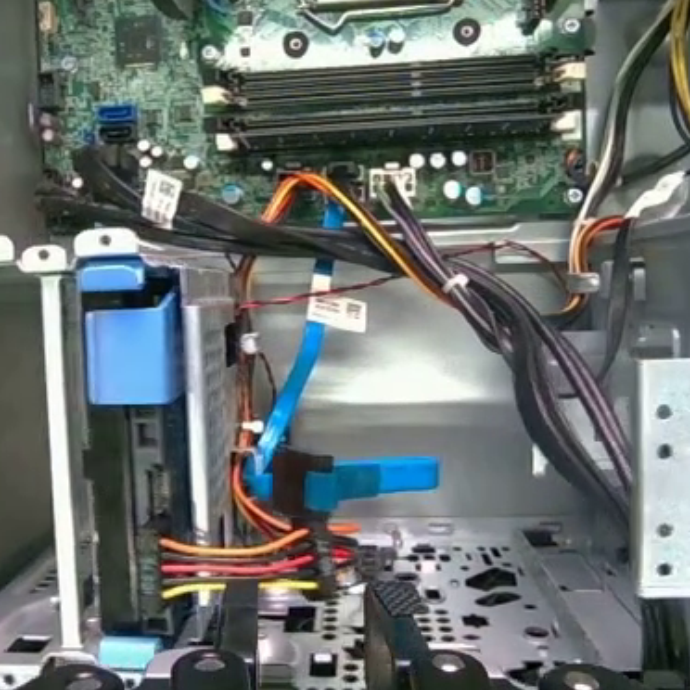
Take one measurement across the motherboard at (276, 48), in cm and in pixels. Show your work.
Actual size ~ 24.6 cm
Edges: (39, 48), (588, 48)
Size in pixels = 588 - 39 = 549 px
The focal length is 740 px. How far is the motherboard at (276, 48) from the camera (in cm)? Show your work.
Distance from the camera = focal length * actual size / size in pixels = 740 * 24.6 / 549 = 33.2 cm
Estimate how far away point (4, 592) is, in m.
0.258
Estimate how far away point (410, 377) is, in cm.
35.0
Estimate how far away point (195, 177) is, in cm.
33.6
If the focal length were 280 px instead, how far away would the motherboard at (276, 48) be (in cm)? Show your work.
Distance from the camera = focal length * actual size / size in pixels = 280 * 24.6 / 549 = 12.5 cm
